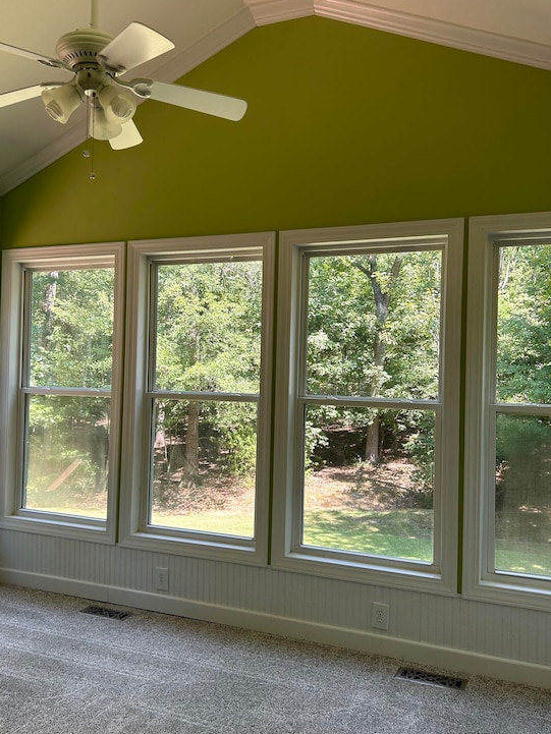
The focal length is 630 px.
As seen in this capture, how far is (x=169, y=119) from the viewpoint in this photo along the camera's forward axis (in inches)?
150

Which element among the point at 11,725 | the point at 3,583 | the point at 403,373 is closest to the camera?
the point at 11,725

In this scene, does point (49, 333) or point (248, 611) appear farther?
point (49, 333)

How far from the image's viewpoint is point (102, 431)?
4130 mm

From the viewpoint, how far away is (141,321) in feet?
12.9

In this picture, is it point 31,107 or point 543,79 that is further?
point 31,107

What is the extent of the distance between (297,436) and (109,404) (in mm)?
1335

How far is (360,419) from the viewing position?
3.45 m

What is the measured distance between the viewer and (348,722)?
104 inches

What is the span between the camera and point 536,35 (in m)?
2.82

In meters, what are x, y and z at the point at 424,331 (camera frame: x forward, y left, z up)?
(3.29, -0.78, 0.19)

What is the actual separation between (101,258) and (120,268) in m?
0.23

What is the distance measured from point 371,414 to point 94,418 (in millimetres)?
1851

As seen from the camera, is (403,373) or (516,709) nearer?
(516,709)

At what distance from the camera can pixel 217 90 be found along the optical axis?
3698 mm

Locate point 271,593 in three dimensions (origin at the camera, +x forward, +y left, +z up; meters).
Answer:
(3.53, 0.02, -1.25)

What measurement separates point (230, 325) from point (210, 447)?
0.74 meters

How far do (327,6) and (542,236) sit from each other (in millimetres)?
1671

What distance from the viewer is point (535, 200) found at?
2961 mm

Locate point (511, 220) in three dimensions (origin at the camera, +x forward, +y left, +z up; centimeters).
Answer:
(299, -113, 70)

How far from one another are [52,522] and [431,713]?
2624 millimetres

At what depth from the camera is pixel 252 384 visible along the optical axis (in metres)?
3.70

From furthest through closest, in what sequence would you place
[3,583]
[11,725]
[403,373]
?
1. [3,583]
2. [403,373]
3. [11,725]
